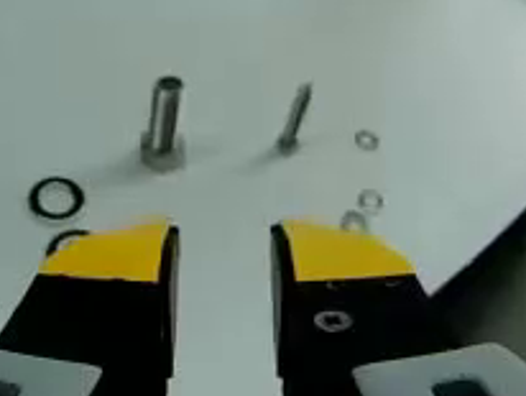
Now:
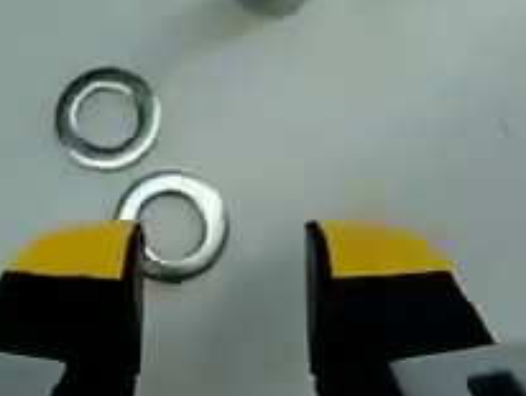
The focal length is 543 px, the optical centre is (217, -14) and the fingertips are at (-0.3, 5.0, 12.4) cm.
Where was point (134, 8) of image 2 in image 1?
[83, 155]
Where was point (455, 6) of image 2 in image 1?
[276, 182]
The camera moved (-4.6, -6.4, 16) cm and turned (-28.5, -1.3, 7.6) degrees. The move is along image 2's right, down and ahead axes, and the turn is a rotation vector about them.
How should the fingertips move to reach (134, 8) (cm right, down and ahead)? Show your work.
In image 1: (83, 155)
Lens distortion: too large to triangulate
Depth ≈ 20.3 cm
Right of the camera = (x - centre x) · depth / focal length = (134 - 217) · 20.3 / 543 = -3.1 cm
Down from the camera = (y - centre y) · depth / focal length = (8 - (-14)) · 20.3 / 543 = 0.8 cm
Offset = (right, down, depth) - fingertips = (-3.1, 0.8, 20.3) - (-0.3, 5.0, 12.4) = (-2.8, -4.2, 7.9) cm
Would the fingertips close on that exact spot? no
